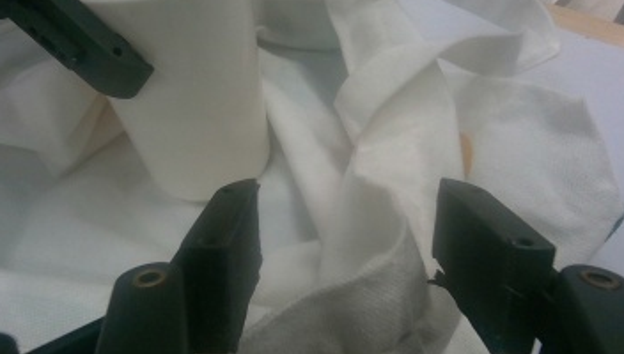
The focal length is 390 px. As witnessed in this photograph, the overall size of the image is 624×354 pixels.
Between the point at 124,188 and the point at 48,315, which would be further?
the point at 124,188

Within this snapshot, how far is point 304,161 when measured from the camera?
188mm

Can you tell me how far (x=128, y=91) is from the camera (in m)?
0.133

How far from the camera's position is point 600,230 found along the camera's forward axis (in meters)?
0.148

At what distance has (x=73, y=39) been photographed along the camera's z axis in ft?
0.341

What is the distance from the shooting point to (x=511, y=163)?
16.3 centimetres

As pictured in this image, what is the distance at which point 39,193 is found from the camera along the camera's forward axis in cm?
19.7

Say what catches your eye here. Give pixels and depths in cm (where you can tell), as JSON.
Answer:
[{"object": "cloth", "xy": [382, 206]}, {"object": "cup", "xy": [194, 89], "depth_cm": 14.5}]

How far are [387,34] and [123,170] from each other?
15.6 centimetres

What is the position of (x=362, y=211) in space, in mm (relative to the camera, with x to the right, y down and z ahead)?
(18, 12, 138)

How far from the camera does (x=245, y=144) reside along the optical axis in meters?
0.178

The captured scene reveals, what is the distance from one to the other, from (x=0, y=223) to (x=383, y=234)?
0.184m

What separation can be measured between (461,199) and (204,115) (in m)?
0.108

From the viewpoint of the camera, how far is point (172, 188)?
18.8cm

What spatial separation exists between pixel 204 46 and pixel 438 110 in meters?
0.099

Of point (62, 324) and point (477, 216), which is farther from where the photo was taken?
point (62, 324)

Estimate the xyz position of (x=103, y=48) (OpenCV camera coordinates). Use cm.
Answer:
(-5.9, -3.6, 10.9)

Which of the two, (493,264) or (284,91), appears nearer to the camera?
(493,264)
